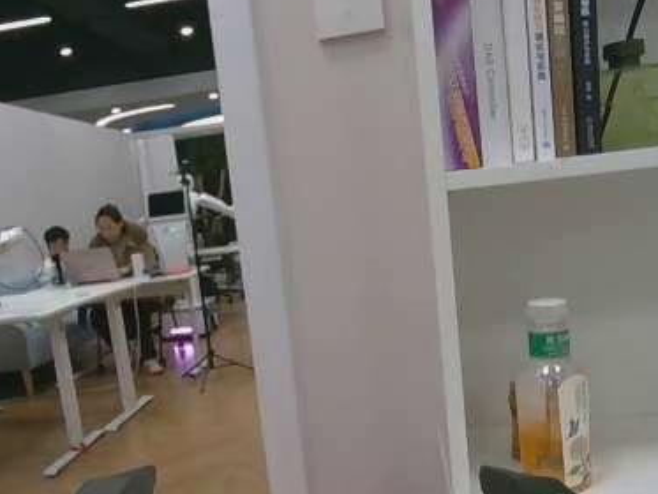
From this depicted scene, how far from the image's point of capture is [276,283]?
0.963 meters

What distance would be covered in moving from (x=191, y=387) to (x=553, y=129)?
12.547ft

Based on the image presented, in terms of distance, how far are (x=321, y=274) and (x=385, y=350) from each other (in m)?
0.138

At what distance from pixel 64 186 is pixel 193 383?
103.12 inches

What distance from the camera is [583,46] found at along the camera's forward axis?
28.54 inches

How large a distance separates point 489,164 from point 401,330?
0.988 ft

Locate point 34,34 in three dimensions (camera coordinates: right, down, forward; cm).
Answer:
(-269.4, -193.6, 636.0)

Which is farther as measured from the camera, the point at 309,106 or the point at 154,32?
the point at 154,32

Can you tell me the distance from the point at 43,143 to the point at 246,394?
324.3 centimetres

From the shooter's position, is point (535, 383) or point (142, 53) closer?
point (535, 383)

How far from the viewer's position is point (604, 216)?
0.920m

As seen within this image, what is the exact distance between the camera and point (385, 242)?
0.953 metres

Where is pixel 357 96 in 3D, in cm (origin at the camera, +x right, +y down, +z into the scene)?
(3.5, -19.7, 94.1)

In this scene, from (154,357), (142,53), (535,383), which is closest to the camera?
(535,383)

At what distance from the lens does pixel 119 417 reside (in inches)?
144.85

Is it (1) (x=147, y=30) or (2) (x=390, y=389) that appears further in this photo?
(1) (x=147, y=30)

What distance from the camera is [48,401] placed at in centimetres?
421.7

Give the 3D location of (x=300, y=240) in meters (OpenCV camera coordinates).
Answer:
(-0.040, -0.007, 0.966)

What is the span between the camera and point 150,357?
4.897 metres

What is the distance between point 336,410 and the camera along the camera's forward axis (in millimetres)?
983

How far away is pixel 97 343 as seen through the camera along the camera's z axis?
5152 mm

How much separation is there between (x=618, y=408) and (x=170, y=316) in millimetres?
4833

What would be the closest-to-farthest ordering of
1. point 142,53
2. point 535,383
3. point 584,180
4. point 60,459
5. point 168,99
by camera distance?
point 535,383, point 584,180, point 60,459, point 168,99, point 142,53
